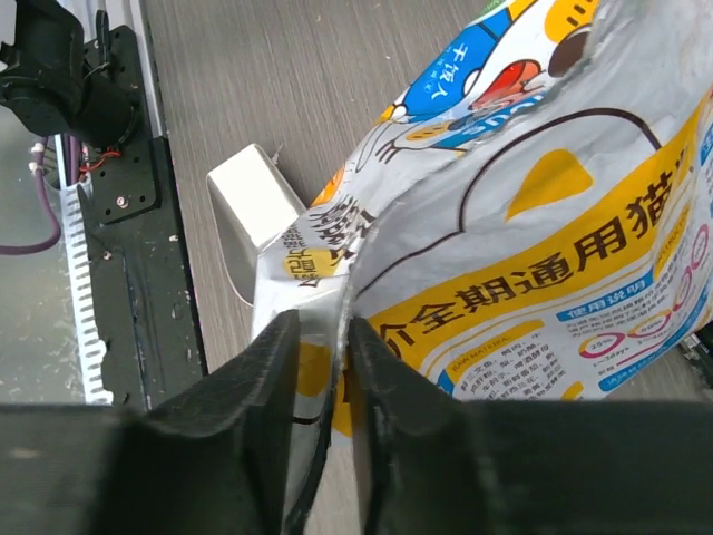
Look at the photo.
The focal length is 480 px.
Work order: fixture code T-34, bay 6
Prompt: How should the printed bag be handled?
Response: Grip the edge firmly, avoid tearing

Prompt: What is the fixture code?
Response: T-34

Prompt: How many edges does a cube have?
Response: A cube has twelve edges.

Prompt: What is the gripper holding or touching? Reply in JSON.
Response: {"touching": "edge of a printed plastic bag"}

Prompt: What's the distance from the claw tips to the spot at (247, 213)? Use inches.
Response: Around 10.1 in

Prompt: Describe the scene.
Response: A black two-fingered gripper is at the edge of a shiny white, yellow and blue bag printed with Chinese text and cartoons. A small white object sits on the grey surface beside it. Black machinery with a purple cable is visible at the left.

